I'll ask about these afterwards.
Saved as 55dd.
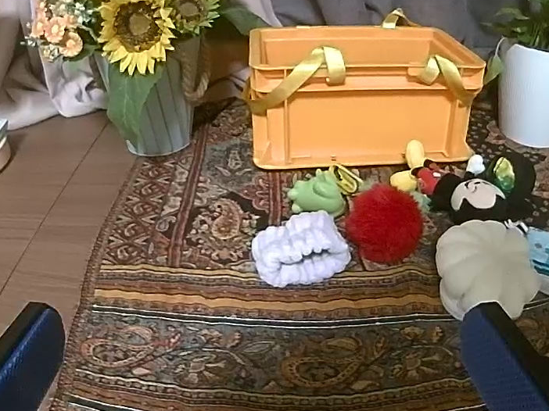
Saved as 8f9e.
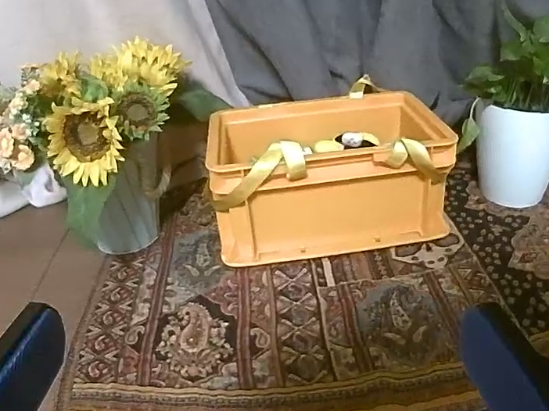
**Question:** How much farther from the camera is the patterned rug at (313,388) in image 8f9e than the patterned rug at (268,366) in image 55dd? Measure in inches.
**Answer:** 2.2 inches

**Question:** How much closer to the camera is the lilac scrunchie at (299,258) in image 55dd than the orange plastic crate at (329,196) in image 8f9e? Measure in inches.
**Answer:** 5.2 inches

